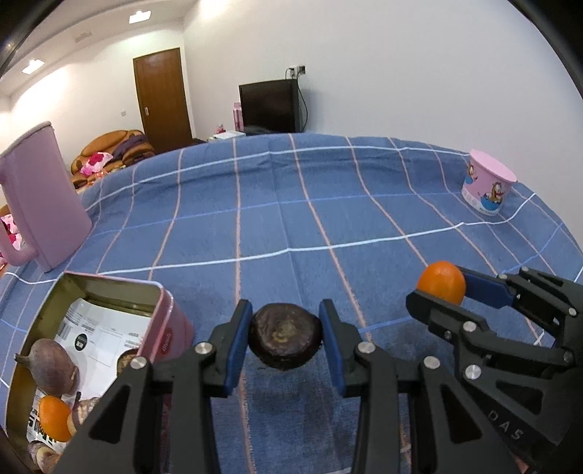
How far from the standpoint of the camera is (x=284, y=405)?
0.355 feet

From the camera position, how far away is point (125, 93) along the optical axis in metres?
2.28

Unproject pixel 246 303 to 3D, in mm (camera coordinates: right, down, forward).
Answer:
(-20, 28, 113)

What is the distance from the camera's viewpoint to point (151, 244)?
22.7 centimetres

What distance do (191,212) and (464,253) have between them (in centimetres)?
33.6

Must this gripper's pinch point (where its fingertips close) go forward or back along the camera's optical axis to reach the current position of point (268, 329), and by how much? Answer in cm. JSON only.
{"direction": "back", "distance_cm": 3.0}

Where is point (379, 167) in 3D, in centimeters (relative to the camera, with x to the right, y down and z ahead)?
(14.5, -12.6, 30.7)

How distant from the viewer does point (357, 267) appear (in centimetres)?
19.0

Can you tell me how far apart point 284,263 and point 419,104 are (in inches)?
43.56

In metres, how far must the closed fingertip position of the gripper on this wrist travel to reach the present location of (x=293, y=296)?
0.04

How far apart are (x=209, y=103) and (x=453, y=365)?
11.543ft

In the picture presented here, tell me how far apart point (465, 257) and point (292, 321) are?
212 mm

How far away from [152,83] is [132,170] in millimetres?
4036

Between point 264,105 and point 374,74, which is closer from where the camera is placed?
point 374,74

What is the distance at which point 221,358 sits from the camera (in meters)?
0.07

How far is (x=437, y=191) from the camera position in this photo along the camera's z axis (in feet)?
0.99

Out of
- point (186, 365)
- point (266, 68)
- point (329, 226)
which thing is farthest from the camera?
point (266, 68)

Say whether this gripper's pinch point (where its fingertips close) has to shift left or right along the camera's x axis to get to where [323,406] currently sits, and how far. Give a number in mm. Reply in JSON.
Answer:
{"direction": "right", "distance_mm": 23}

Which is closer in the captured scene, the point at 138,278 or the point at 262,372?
the point at 262,372

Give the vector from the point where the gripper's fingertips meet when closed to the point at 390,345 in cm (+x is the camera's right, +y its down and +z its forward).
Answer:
(7.4, 3.2, 0.2)

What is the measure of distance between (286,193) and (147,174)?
0.748ft

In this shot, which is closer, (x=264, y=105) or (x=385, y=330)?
(x=385, y=330)

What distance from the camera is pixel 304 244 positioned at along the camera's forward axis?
21.6 centimetres

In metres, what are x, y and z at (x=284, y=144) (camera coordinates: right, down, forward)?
(-0.001, -0.157, 0.308)

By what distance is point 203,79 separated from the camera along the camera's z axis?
2.40 m

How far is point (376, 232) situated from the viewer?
8.95 inches

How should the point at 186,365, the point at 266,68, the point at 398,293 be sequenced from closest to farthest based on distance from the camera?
the point at 186,365, the point at 398,293, the point at 266,68
